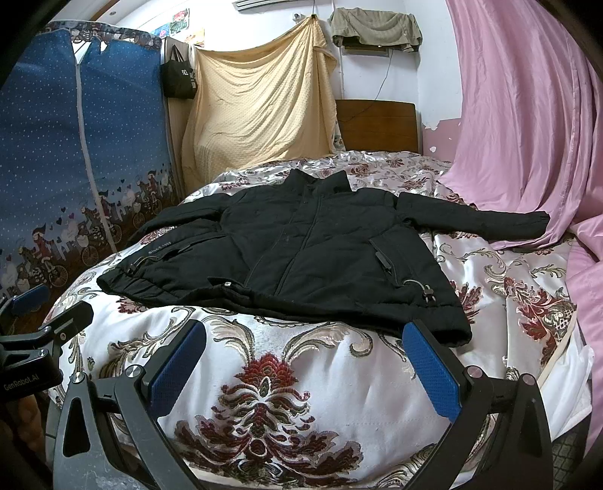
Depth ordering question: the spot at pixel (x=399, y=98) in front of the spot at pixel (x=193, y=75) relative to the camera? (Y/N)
N
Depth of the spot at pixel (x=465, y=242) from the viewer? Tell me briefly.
Maybe 0.330m.
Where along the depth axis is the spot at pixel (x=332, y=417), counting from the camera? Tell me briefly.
0.123m.
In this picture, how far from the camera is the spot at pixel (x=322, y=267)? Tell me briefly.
0.311m, roughly.
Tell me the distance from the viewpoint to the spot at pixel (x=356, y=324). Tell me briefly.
About 0.189m.
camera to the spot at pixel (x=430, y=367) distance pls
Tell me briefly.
Roughly 0.078m.
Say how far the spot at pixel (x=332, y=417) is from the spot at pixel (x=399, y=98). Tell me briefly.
About 2.129m, straight-line.
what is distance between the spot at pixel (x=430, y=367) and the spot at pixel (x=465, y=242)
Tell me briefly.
Close to 0.345m.
